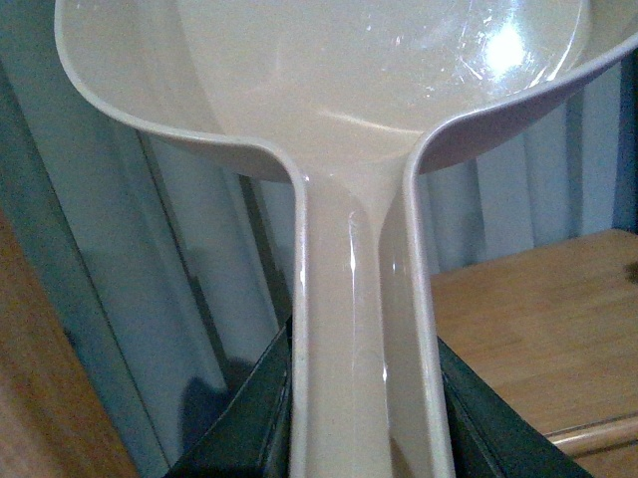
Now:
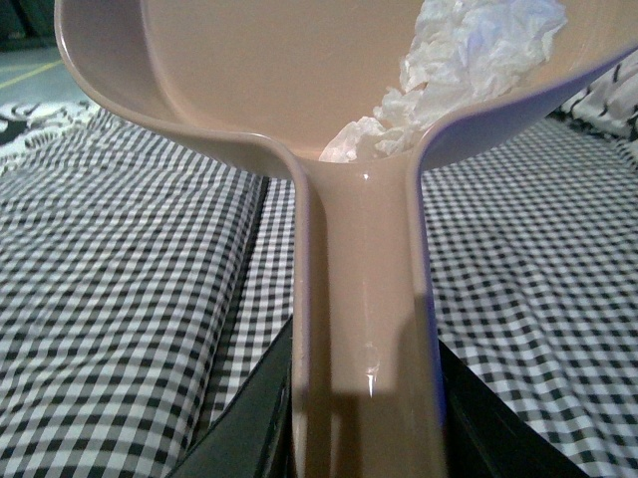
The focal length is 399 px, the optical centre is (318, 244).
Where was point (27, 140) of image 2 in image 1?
out of view
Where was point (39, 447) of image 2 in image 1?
out of view
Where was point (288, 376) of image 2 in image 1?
on the gripper
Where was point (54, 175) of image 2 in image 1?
out of view
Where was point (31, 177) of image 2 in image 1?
out of view
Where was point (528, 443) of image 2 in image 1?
on the gripper
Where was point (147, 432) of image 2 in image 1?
out of view
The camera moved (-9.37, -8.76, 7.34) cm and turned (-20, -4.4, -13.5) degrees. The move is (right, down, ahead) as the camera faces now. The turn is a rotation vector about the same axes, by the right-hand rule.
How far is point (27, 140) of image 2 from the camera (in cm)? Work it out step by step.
In image 1: out of view, so can't triangulate
Depth by eye ≈ 104.0 cm
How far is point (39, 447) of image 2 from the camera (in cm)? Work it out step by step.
In image 1: out of view, so can't triangulate
Depth by eye ≈ 31.1 cm
